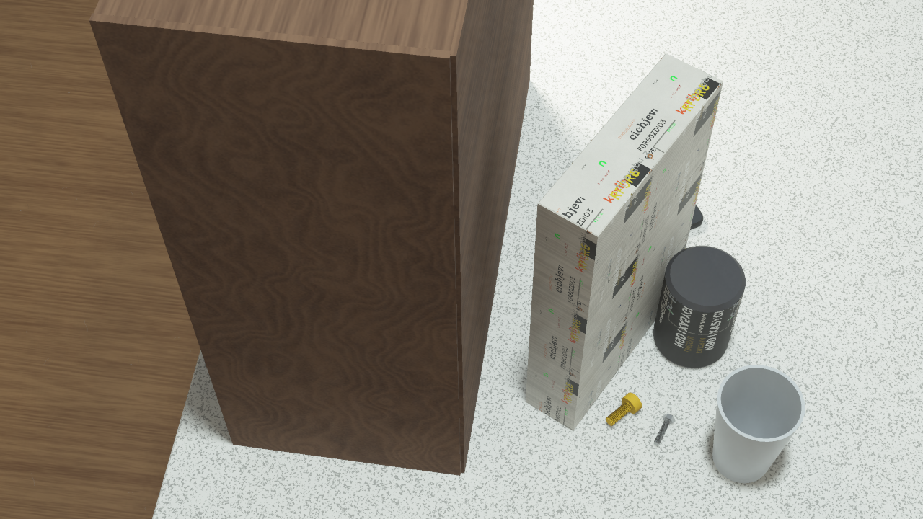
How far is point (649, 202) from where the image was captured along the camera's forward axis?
107.1 centimetres

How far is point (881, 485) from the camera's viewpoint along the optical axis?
1218mm

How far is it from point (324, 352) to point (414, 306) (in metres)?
0.117

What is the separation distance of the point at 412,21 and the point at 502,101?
0.375 metres

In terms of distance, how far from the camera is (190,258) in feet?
3.245

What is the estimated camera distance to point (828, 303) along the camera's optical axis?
133.2 cm

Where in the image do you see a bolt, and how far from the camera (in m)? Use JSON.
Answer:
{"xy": [626, 406], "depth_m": 1.252}

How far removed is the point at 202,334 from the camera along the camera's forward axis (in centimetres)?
108.2

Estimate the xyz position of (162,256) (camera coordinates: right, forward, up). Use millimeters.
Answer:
(-490, 2168, 4)

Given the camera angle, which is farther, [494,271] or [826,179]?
[826,179]

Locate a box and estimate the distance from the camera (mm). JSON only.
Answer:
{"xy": [615, 237], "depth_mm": 1035}

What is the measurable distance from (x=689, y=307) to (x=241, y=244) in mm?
443

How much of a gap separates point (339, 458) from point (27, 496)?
879 millimetres

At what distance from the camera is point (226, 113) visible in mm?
841

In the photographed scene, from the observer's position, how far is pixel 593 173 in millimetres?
1025

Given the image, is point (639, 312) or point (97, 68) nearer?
point (639, 312)

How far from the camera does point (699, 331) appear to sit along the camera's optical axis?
1231 mm

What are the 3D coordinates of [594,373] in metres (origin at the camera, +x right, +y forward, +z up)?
(0.121, 1.208, -0.104)

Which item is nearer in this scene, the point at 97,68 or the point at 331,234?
the point at 331,234
